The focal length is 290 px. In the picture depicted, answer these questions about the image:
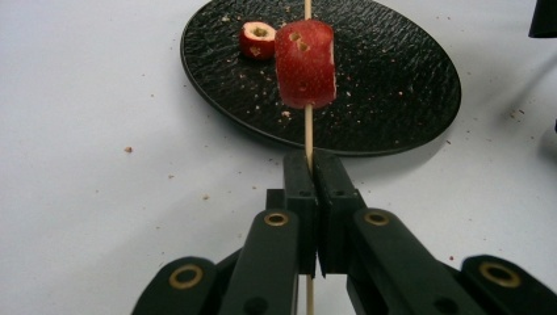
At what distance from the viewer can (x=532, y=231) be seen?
16.6cm

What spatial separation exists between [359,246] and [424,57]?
22.3cm

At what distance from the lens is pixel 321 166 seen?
9.1cm

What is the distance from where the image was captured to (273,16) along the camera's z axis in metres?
0.254

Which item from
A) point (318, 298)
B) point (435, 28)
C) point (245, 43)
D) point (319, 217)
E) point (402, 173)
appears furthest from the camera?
point (435, 28)

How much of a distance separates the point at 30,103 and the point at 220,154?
0.414 ft

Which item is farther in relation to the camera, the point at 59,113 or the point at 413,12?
the point at 413,12

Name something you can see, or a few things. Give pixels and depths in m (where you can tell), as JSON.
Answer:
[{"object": "black plate", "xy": [393, 85], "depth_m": 0.217}, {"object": "thin wooden skewer", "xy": [308, 130]}]

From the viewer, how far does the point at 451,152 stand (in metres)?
0.196

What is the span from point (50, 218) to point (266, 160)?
11.3 centimetres

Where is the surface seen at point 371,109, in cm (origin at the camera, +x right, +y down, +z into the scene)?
(6.4, -3.3, 19.7)

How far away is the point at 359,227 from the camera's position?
0.217 feet

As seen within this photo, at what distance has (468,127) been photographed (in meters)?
0.215

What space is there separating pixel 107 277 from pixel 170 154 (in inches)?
2.80

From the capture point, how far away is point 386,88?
215 millimetres

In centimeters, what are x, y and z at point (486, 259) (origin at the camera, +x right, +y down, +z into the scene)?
(4.4, 2.1, 5.9)

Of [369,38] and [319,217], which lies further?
[369,38]

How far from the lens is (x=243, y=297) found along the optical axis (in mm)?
49
